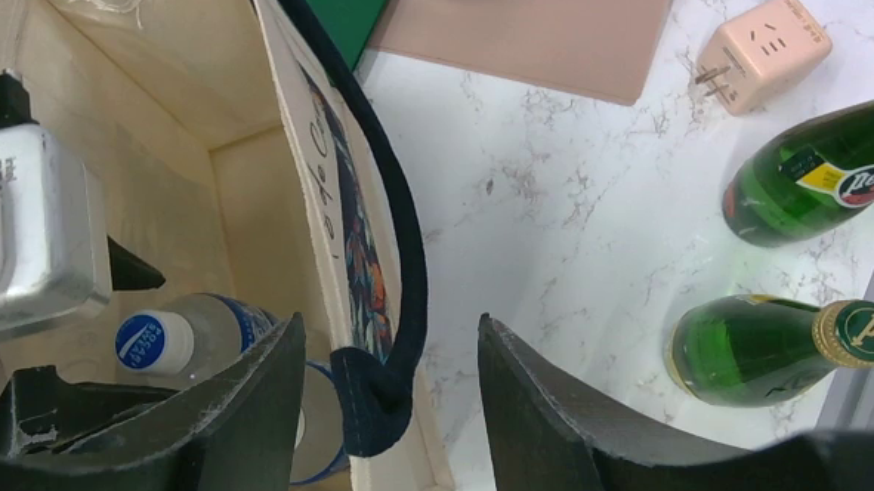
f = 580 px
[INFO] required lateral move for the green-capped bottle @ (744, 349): right
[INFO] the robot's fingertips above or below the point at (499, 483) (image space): above
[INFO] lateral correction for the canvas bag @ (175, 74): left
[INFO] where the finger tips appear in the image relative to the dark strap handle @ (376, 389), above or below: above
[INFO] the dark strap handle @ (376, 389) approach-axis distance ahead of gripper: 1.3 cm
